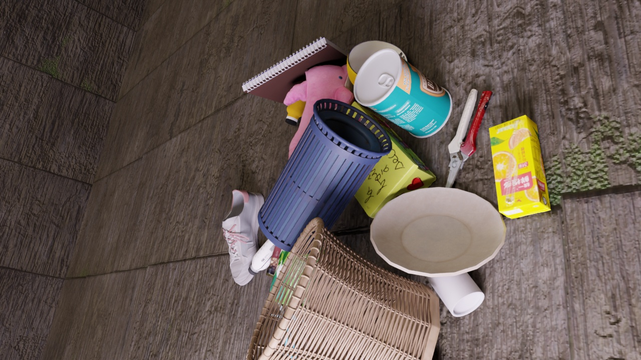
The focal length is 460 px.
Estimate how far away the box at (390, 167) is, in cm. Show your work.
Opposite edges: (351, 103), (427, 187)
Actual size ≈ 20.6 cm
Apparent size = √((427 − 351)² + (187 − 103)²) = 113 px
Depth = focal length × actual size / apparent size = 460 × 20.6 / 113 = 83.9 cm
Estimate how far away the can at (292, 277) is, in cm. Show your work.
Opposite edges: (304, 255), (280, 309)
Actual size ≈ 11.7 cm
Apparent size = √((304 − 280)² + (309 − 255)²) = 59 px
Depth = focal length × actual size / apparent size = 460 × 11.7 / 59 = 91.2 cm
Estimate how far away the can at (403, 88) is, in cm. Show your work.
Opposite edges: (361, 65), (443, 127)
Actual size ≈ 17.5 cm
Apparent size = √((443 − 361)² + (127 − 65)²) = 103 px
Depth = focal length × actual size / apparent size = 460 × 17.5 / 103 = 78.2 cm
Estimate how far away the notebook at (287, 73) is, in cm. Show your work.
Opposite edges: (255, 95), (337, 47)
Actual size ≈ 20.9 cm
Apparent size = √((337 − 255)² + (95 − 47)²) = 95 px
Depth = focal length × actual size / apparent size = 460 × 20.9 / 95 = 101.2 cm
